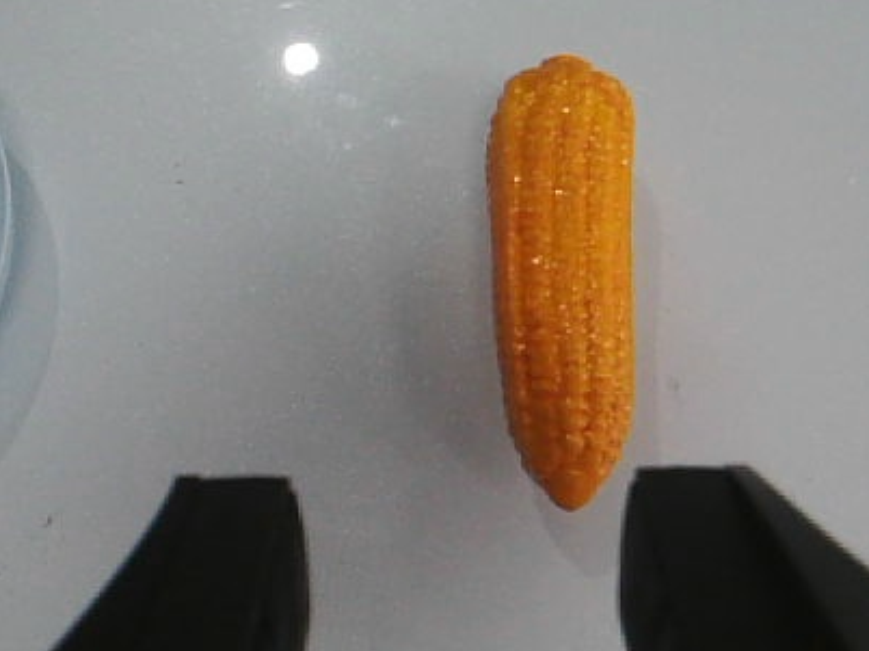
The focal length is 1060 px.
1. How long is the corn from one end to the other?
[a] 3.0 cm
[b] 13.6 cm
[c] 8.2 cm
[d] 5.0 cm
b
2. How far should the jaws open to grab the corn?
[a] 14.1 cm
[b] 7.5 cm
[c] 4.0 cm
c
3. From this vantage point, how far off is the corn?
[a] 130.9 cm
[b] 64.6 cm
[c] 31.9 cm
c
